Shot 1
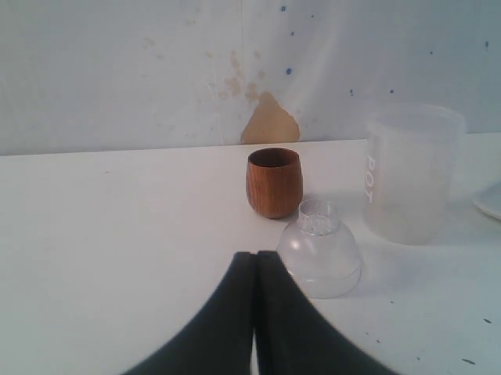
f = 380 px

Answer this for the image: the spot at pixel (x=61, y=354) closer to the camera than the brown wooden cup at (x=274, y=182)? yes
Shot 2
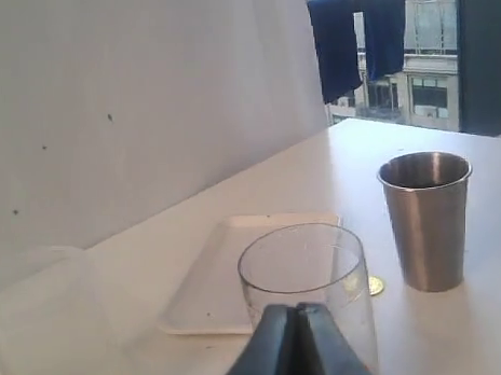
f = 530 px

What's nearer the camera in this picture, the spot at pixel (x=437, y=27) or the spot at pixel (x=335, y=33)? the spot at pixel (x=335, y=33)
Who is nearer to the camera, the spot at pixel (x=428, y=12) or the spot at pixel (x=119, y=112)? the spot at pixel (x=119, y=112)
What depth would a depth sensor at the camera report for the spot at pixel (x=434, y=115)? about 101.4 in
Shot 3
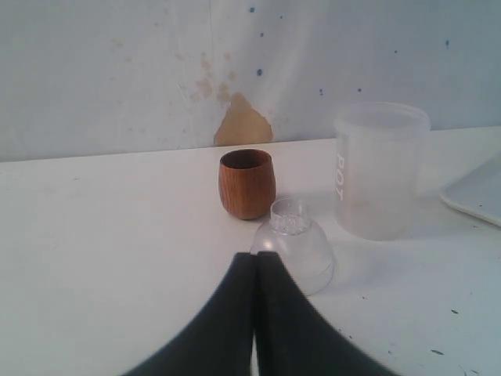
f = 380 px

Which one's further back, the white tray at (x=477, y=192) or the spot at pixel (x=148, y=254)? the white tray at (x=477, y=192)
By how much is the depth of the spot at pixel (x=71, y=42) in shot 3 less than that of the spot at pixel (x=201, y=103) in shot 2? 8.2 in
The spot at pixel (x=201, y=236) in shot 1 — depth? about 18.9 in
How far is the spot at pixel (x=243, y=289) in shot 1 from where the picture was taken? about 3.6 in
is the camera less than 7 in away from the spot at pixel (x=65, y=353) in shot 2 no
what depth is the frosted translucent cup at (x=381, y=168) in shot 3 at about 16.3 in
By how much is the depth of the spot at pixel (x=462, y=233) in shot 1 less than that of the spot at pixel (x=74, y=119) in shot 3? 10.1 in
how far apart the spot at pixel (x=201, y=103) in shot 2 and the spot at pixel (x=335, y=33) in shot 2 about 36.3 in
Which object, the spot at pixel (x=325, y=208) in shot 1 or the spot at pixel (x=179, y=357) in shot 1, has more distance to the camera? the spot at pixel (x=325, y=208) in shot 1
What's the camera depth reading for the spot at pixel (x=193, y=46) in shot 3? about 26.6 in
